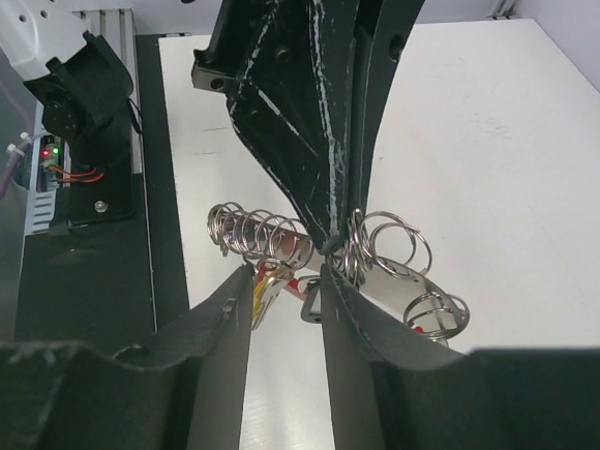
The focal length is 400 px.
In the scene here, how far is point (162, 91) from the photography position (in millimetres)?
573

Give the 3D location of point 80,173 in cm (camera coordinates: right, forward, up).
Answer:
(-25.9, 46.7, 6.1)

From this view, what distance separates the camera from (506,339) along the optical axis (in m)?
0.435

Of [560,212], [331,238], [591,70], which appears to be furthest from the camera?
[591,70]

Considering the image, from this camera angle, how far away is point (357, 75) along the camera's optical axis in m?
0.152

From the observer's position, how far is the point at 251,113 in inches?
6.97

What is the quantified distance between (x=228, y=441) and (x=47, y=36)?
38.8 cm

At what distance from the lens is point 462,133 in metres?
0.595

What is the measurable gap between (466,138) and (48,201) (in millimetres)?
558

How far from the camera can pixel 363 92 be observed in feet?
0.501

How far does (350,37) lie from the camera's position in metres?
0.145

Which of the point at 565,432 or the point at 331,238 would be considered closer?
the point at 565,432

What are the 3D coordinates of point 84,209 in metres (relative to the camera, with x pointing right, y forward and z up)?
(-0.243, 0.446, 0.017)

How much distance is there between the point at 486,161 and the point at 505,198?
0.205ft

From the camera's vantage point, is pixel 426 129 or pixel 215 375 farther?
pixel 426 129

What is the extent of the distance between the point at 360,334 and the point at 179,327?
0.130ft

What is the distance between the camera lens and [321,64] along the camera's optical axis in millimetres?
143

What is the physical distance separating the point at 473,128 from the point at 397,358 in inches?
23.93

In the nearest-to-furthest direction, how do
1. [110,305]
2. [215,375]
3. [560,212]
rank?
[215,375]
[110,305]
[560,212]

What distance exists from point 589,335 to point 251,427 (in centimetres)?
37.9

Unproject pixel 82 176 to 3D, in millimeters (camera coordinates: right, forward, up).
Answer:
(-255, 464, 57)

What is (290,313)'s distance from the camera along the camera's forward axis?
421 millimetres

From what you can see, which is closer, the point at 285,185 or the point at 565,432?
the point at 565,432
